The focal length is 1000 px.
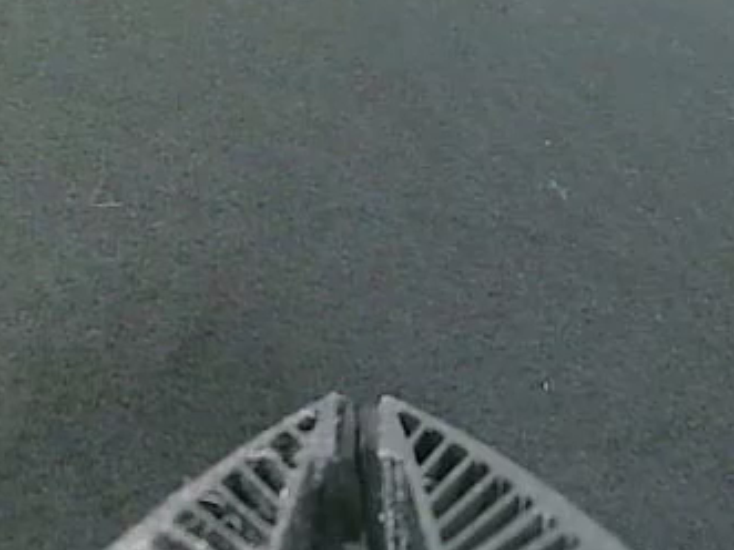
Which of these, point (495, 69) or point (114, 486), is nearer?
point (114, 486)

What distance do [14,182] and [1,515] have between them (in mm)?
131

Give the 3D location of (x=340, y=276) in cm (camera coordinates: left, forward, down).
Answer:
(0.9, 32.8, 0.0)

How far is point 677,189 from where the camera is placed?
1.204ft

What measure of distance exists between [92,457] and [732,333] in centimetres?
19.7

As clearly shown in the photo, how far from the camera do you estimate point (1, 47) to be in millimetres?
413

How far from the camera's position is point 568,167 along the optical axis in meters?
0.374

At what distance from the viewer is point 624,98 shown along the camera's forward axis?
0.407 meters

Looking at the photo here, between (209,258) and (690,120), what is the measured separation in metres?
0.202

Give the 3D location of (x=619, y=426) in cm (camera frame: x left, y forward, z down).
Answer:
(-7.3, 28.9, 4.4)

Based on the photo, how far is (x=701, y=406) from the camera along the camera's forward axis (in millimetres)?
295

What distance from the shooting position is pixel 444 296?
1.063 feet

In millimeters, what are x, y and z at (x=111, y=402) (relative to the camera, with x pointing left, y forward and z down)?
(73, 294, 36)

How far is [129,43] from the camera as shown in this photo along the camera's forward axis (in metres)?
0.421

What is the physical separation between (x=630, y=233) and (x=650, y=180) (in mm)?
33

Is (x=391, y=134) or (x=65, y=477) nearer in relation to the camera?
(x=65, y=477)

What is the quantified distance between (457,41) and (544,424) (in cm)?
20.5

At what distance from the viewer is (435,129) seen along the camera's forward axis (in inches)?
15.23

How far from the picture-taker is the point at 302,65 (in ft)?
1.359

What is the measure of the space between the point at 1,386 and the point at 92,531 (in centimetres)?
5.6

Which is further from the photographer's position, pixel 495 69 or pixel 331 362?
pixel 495 69
